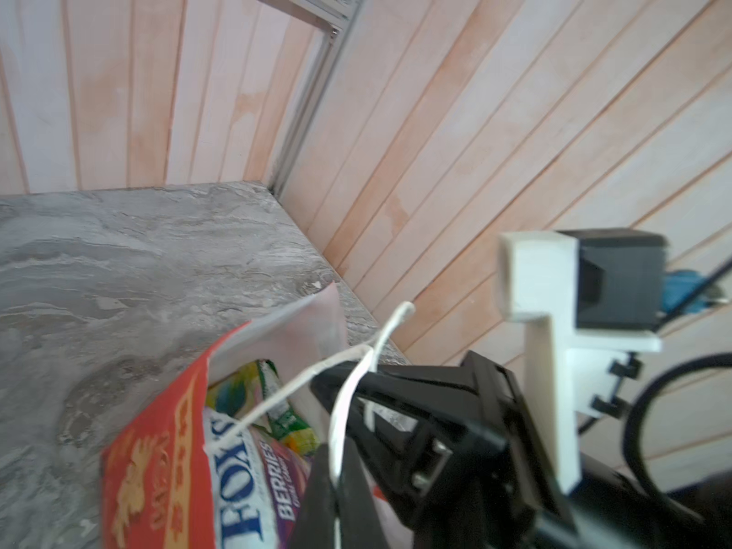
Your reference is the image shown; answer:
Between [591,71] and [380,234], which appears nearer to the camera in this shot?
[591,71]

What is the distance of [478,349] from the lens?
2.150 feet

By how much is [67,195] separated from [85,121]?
0.389ft

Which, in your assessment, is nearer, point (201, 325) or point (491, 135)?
point (201, 325)

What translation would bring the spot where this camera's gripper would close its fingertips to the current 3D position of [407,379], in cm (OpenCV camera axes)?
(3.1, -0.3, 6.6)

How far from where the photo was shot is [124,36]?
15.55 inches

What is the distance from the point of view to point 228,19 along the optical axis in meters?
0.48

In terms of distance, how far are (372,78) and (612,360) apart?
2.104ft

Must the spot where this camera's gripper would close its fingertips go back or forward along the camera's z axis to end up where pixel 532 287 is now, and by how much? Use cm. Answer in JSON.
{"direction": "forward", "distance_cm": 2.5}

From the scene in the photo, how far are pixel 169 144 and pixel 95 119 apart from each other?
11.7cm

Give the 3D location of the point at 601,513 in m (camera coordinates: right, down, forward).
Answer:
(0.094, 0.090, 0.132)

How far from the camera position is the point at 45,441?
279 millimetres

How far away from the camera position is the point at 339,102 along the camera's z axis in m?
0.67

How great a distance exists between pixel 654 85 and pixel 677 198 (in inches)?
5.58

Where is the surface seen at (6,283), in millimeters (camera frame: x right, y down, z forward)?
(-447, 10, 337)

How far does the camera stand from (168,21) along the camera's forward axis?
16.61 inches

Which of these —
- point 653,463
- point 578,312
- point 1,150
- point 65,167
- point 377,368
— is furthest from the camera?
point 653,463

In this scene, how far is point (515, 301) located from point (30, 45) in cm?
56.8

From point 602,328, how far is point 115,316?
505mm

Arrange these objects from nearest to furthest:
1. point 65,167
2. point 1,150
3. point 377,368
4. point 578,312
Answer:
point 578,312 → point 377,368 → point 1,150 → point 65,167

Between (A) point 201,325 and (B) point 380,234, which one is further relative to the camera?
(B) point 380,234

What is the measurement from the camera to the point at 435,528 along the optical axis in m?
0.14

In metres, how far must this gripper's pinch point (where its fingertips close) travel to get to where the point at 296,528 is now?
0.03

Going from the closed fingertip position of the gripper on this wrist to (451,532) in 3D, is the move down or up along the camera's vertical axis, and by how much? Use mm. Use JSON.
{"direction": "down", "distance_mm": 49}

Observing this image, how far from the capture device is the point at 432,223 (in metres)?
0.64

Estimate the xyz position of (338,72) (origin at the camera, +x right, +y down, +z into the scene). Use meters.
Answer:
(-0.062, -0.395, 0.655)

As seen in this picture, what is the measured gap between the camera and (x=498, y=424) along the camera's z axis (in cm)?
13.7
